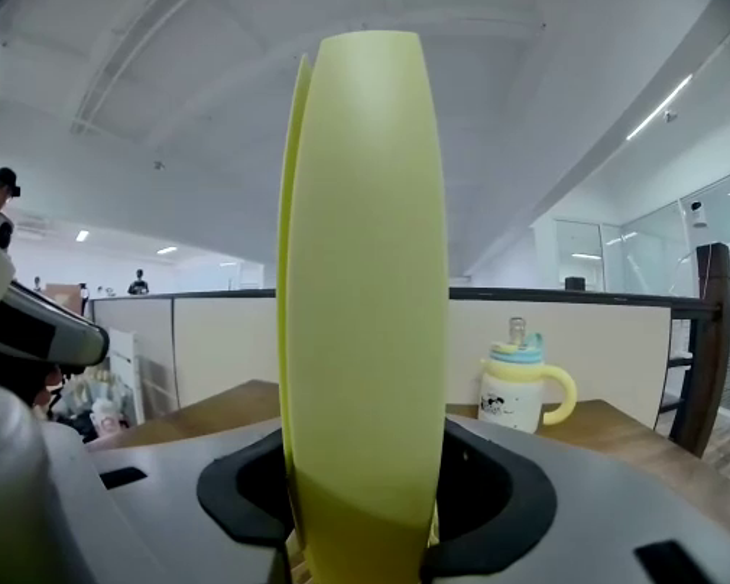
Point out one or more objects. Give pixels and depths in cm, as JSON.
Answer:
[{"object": "folder", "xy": [360, 302], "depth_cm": 6.3}]

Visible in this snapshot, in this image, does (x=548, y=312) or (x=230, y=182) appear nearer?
(x=548, y=312)

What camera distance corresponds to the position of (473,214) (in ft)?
13.718

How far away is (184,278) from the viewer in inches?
176.78

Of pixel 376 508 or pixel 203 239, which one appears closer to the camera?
pixel 376 508

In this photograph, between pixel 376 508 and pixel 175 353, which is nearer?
pixel 376 508

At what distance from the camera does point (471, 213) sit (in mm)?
4235

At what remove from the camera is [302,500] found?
5.7cm

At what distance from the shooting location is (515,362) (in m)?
0.324

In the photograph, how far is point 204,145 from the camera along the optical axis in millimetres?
2633

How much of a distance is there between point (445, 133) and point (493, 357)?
3.464m

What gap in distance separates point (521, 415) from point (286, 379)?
419mm

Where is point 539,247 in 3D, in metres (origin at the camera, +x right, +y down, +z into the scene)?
(2.379, -0.641, 2.509)

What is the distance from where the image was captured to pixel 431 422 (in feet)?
0.198

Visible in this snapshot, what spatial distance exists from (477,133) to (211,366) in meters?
3.842

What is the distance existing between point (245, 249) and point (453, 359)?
18.374 ft

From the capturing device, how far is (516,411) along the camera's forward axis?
299 millimetres

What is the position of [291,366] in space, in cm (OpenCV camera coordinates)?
(-2.3, 2.3, 6.3)
